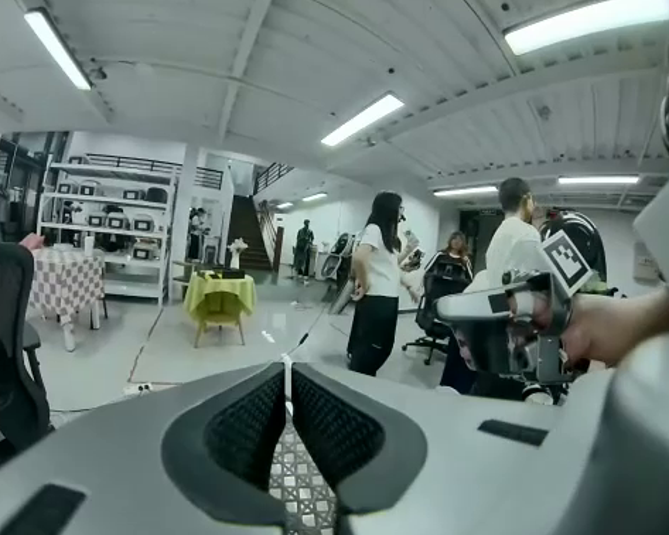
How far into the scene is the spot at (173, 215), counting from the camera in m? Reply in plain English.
The estimated depth of the spot at (173, 215) from the camera is 2.69m.
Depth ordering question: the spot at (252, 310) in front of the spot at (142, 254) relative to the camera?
Yes.
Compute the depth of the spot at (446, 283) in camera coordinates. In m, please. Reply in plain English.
The camera sees the spot at (446, 283) at a depth of 2.33m.
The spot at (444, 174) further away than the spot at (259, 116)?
Yes.
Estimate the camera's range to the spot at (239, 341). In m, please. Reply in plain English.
Measured from the camera, the spot at (239, 341) is 2.08m away.
